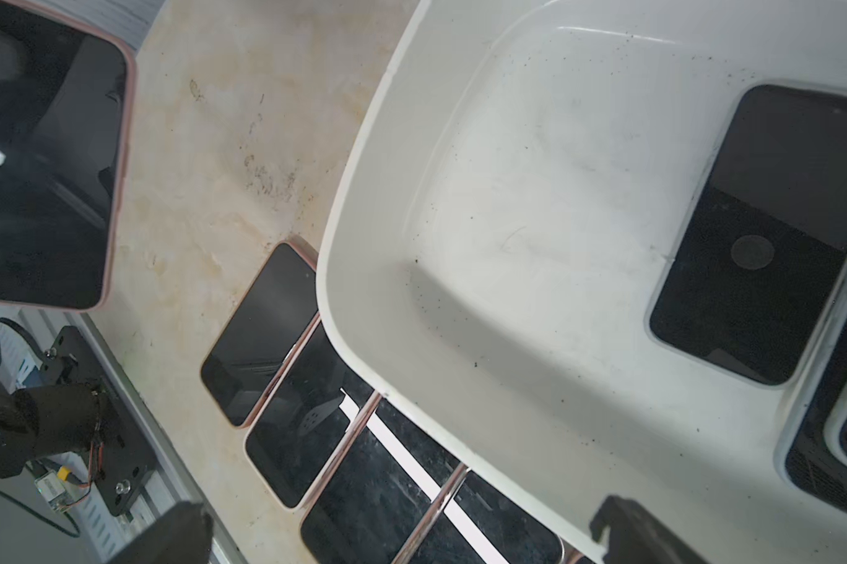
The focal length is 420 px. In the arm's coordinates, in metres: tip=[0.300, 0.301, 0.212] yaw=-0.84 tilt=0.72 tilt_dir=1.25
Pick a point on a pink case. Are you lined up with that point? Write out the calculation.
Pink case: at (24, 153)
Going straight down, the gripper lands at: (525, 393)
Gap right in the image ≈ -0.199 m
Gap up in the image ≈ 0.111 m
Image right, in the arm's axes = (cos(yaw), sin(yaw)) = (cos(-0.84), sin(-0.84)) = (0.667, -0.745)
Image up, in the arm's axes = (-sin(yaw), cos(yaw)) = (0.745, 0.667)
Move = gap right × image right + gap up × image up = -0.199 × (0.667, -0.745) + 0.111 × (0.745, 0.667) = (-0.050, 0.222) m
Goal = tip + move = (0.300, 0.301) + (-0.050, 0.222) = (0.250, 0.523) m
Distance to move = √((-0.050)² + 0.222²) = 0.228 m
Lined up (within 0.02 m)? 0.228 ≥ 0.02, so no
